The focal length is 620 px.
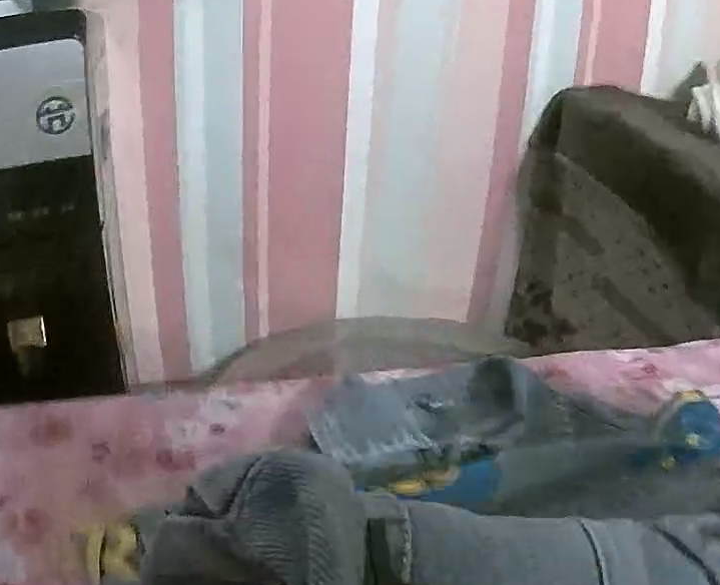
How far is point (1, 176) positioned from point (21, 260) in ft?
0.283

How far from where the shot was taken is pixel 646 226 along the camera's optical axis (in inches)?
29.95

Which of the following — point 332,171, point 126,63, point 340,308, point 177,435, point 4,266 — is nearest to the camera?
point 177,435

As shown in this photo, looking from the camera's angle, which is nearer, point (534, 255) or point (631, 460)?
point (631, 460)

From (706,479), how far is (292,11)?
734 millimetres

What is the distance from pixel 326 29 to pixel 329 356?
19.48 inches

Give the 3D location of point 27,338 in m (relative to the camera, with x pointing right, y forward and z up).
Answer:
(-0.346, 0.580, -0.037)

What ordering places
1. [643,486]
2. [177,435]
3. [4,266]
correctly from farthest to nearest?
[4,266] → [177,435] → [643,486]

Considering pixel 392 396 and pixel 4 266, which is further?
pixel 4 266

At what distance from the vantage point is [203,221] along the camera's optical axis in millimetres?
882

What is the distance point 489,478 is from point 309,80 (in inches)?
25.77

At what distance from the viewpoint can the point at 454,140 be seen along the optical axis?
37.21 inches

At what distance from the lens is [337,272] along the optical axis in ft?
3.249

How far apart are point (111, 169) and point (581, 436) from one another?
683 mm

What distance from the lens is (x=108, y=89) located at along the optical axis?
752mm

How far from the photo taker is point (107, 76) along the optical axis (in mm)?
746

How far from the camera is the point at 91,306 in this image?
568mm

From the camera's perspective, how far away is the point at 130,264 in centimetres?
87.4

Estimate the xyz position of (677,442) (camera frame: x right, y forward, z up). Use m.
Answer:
(0.234, 0.402, -0.101)

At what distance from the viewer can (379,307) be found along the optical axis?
1.044 metres

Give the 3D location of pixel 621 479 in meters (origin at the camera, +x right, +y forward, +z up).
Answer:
(0.175, 0.370, -0.117)

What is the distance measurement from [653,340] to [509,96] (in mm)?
432

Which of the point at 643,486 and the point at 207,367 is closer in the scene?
the point at 643,486
